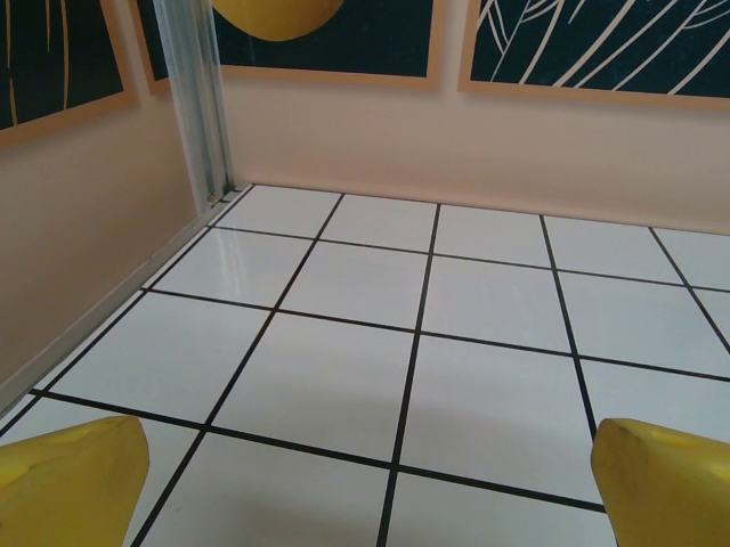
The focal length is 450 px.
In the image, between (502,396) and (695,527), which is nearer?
(695,527)

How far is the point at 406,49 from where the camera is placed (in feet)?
1.402

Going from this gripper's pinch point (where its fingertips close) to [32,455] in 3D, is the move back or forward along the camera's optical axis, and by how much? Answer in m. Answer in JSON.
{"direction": "back", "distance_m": 0.020}

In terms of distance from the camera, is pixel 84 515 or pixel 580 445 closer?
pixel 84 515

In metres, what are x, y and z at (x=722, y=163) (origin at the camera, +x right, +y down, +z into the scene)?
(0.334, -0.105, 0.415)

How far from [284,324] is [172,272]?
11.3 centimetres

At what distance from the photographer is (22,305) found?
0.298 m

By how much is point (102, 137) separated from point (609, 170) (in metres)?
0.466

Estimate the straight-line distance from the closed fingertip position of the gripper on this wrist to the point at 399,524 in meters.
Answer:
0.126

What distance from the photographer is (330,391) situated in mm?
256

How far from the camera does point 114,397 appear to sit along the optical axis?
0.817 ft

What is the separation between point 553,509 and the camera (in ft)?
0.659

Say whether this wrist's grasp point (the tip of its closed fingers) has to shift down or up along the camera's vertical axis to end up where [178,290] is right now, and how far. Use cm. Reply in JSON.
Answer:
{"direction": "up", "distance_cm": 2.4}

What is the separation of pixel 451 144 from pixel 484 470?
1.123ft

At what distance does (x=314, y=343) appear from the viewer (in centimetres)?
28.9

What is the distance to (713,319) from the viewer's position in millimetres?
314

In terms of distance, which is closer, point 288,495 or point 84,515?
point 84,515

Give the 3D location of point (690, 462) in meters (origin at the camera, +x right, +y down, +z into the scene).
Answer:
(0.052, 0.030, 0.071)

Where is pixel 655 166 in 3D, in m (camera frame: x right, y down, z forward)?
(0.281, -0.105, 0.430)

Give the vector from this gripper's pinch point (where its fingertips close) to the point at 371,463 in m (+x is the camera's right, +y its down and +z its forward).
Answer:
(0.003, 0.057, 0.125)

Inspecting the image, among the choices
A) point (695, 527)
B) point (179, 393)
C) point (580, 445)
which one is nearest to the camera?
point (695, 527)

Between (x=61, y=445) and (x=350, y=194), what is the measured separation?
0.416m

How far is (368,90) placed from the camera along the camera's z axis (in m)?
0.456

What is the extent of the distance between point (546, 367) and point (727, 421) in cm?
9.4

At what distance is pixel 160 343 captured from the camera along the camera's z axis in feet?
0.935

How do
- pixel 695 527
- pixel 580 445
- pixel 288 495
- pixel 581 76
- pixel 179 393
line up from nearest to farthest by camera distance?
1. pixel 695 527
2. pixel 288 495
3. pixel 580 445
4. pixel 179 393
5. pixel 581 76

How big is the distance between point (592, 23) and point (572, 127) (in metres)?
0.088
